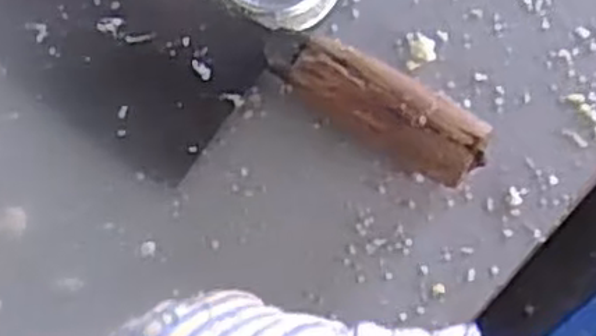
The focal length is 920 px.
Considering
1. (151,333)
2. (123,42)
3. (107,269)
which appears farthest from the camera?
(123,42)

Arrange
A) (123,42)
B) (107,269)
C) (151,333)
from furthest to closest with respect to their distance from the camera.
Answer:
(123,42), (107,269), (151,333)

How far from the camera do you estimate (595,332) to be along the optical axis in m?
0.41

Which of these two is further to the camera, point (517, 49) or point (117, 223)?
point (517, 49)

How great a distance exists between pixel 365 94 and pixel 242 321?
13.2 cm

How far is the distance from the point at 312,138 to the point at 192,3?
0.269 feet

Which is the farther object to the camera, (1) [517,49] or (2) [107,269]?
(1) [517,49]

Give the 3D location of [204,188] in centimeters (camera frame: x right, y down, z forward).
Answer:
(-3.9, 0.9, 38.3)

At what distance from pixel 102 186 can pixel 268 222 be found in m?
0.07

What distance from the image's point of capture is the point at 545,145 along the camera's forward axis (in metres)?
0.41

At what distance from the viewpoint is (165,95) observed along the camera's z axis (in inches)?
15.50

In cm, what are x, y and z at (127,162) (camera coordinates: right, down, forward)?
(-7.2, -0.2, 38.2)

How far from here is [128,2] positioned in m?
0.41

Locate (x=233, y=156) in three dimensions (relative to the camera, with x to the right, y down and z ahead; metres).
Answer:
(-0.028, -0.005, 0.389)

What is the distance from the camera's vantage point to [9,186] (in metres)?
0.38

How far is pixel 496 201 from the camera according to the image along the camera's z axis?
1.297ft

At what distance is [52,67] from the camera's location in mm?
397

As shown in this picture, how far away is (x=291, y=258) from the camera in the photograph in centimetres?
37.7

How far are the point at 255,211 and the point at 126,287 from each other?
6.2 centimetres

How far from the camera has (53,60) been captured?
15.64 inches

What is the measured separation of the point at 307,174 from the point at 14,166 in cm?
12.4

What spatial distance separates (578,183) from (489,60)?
0.07 m
